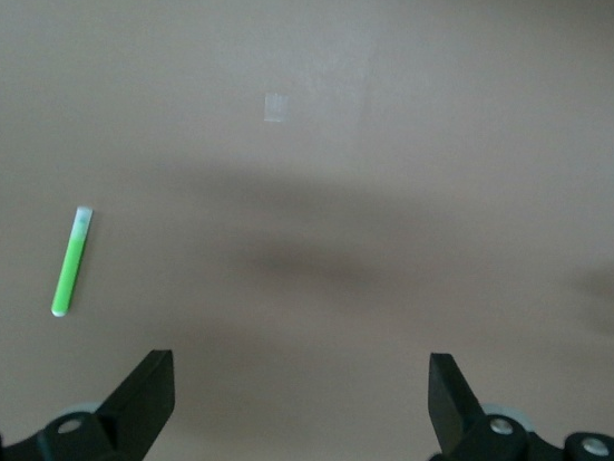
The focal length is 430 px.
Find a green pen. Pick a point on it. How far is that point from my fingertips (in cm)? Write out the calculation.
Where the fingertips would meet: at (302, 361), depth ≈ 16.4 cm
Green pen: at (70, 261), depth ≈ 49.4 cm
Ahead = object depth − fingertip depth = 49.4 − 16.4 = 33.0 cm
Right of the fingertips ≈ -28.8 cm
Down from the fingertips ≈ 1.1 cm
Straight-line distance = √(ahead² + right² + down²) = √(33.0² + (-28.8)² + 1.1²) = 43.8 cm
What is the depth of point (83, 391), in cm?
52.5
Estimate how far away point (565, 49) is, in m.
0.47
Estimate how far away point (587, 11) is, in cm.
46.3
